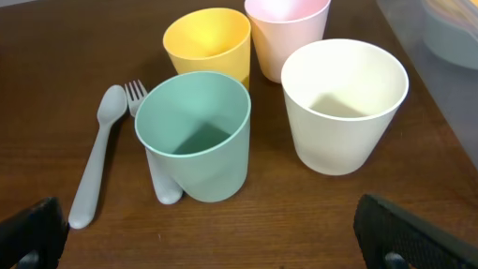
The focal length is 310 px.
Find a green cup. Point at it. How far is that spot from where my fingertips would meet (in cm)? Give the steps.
Where the fingertips would meet: at (210, 211), depth ≈ 9.5 cm
Green cup: at (192, 117), depth ≈ 25.1 cm
Ahead = object depth - fingertip depth = 25.1 - 9.5 = 15.6 cm
Right of the fingertips ≈ -1.7 cm
Down from the fingertips ≈ -2.2 cm
Total distance = √(ahead² + right² + down²) = √(15.6² + (-1.7)² + (-2.2)²) = 15.8 cm
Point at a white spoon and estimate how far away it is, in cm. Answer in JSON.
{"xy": [113, 104], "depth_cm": 33.2}
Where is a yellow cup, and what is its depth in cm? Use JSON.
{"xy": [207, 36], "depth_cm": 29.9}
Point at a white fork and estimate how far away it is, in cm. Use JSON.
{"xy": [168, 190], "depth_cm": 25.2}
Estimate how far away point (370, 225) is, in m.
0.087
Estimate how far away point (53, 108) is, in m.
0.365
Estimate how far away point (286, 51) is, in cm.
27.7
